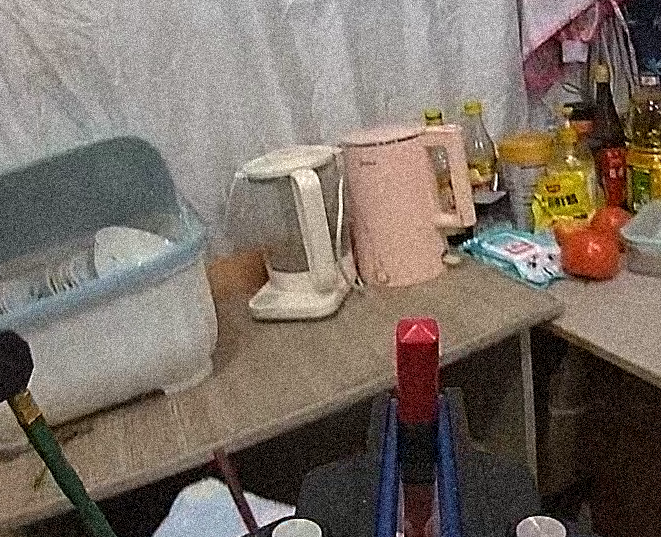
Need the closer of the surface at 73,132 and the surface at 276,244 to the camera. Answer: The surface at 73,132
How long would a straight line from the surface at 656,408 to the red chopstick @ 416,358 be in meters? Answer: ~0.884 m
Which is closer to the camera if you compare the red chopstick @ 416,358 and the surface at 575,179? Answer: The red chopstick @ 416,358
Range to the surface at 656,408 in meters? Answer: ~0.827 m
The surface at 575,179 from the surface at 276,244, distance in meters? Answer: ~0.513 m
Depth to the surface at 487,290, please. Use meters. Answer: ~0.885 m
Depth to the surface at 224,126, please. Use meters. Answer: ~0.979 m
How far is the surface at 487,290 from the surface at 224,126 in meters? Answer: ~0.488 m
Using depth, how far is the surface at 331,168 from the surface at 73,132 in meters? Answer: ~0.406 m
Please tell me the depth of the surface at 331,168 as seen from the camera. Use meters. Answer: ~0.902 m
